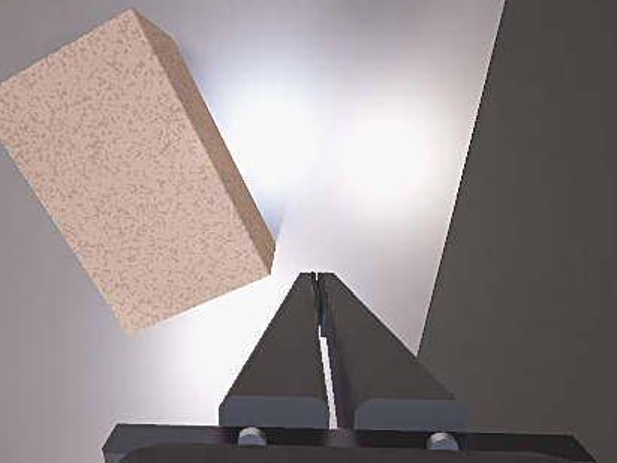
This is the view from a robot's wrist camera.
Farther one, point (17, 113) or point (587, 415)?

point (587, 415)

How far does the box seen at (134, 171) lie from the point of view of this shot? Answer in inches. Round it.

approx. 6 in

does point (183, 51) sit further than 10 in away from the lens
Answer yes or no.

no

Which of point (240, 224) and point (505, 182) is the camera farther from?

point (505, 182)

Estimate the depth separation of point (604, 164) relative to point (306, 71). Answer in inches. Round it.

approx. 30 in

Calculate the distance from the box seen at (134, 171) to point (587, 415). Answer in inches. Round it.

approx. 67 in

